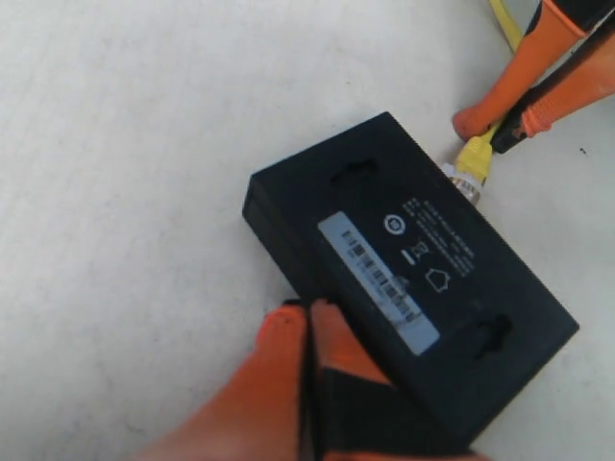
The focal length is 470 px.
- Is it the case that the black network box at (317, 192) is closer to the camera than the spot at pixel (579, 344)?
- Yes
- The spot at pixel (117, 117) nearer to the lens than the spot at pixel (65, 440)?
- No
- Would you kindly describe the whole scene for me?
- A black rectangular box lies at an angle on a pale, off-white surface, with a white barcode label and small printed symbols facing up. Orange-and-black gripper fingers reach in from the upper right, where they are at a yellow cable plug beside the box. Another blurry orange-and-black gripper tip is in the foreground at the bottom.
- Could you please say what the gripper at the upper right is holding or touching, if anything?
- It appears to be gripping a yellow cable plug.
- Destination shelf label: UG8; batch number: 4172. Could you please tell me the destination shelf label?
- The destination shelf label is UG8.
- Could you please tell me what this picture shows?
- The picture shows a black rectangular box with a barcode label on a pale surface, with orange-and-black gripper fingers around it and a yellow cable at its side.
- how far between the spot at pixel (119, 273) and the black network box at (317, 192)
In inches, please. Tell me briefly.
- Somewhere around 2.2 inches.
